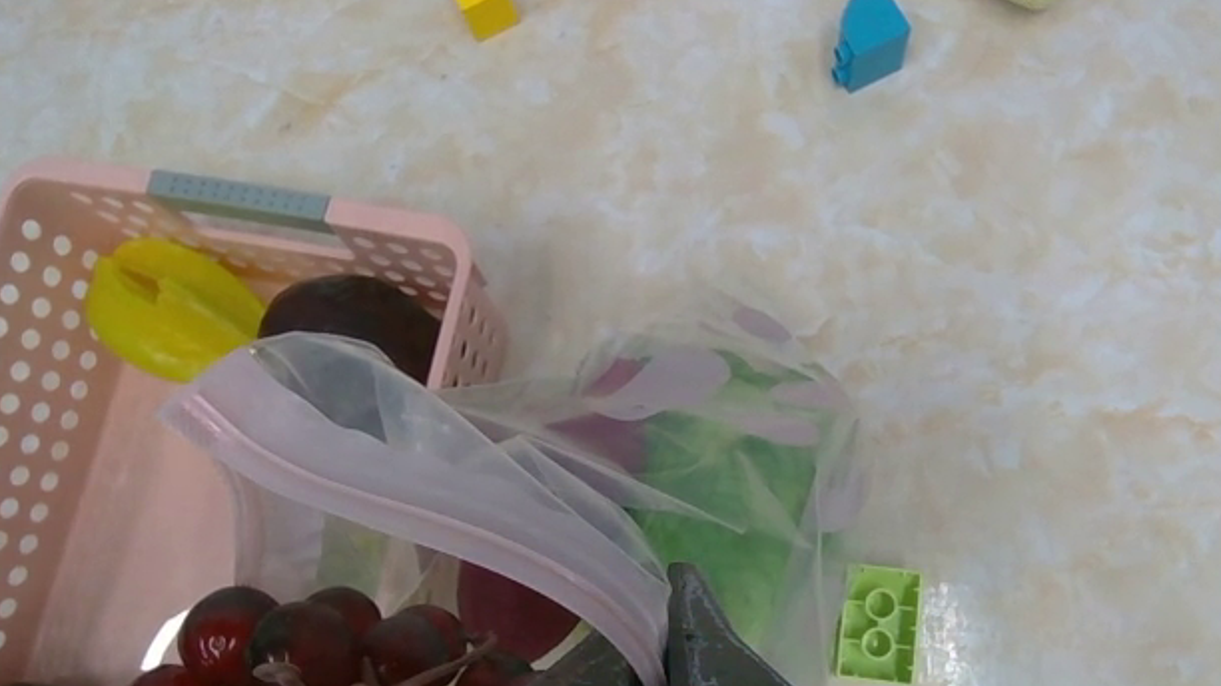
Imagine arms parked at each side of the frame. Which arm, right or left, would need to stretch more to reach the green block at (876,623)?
left

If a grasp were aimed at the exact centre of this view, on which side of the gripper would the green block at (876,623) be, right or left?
right

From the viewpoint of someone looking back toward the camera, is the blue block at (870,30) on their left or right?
left

